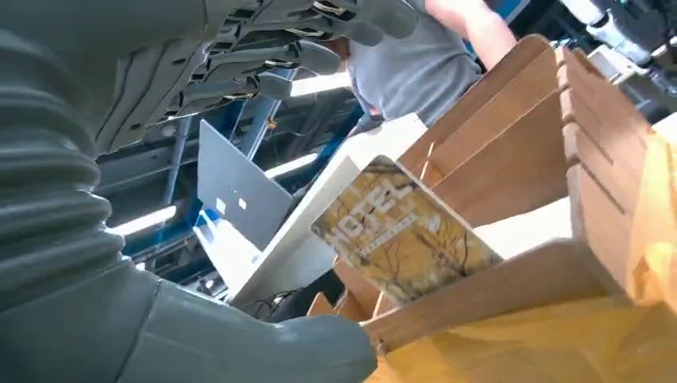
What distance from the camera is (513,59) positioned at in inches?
6.98

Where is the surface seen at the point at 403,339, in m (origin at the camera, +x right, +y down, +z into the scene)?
(0.024, 0.053, 0.125)

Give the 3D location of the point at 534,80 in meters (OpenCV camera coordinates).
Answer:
(0.096, -0.055, 0.167)

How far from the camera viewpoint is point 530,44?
0.562 feet

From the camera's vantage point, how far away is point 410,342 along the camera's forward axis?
0.123 m

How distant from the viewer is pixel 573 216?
0.078 meters

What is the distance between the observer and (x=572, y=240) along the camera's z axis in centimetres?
7.4

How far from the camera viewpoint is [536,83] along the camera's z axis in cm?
16.7

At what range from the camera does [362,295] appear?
0.232m

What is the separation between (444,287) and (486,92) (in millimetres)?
131

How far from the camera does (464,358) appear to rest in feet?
0.352

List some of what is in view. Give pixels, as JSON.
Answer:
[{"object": "upright card", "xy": [403, 230]}]
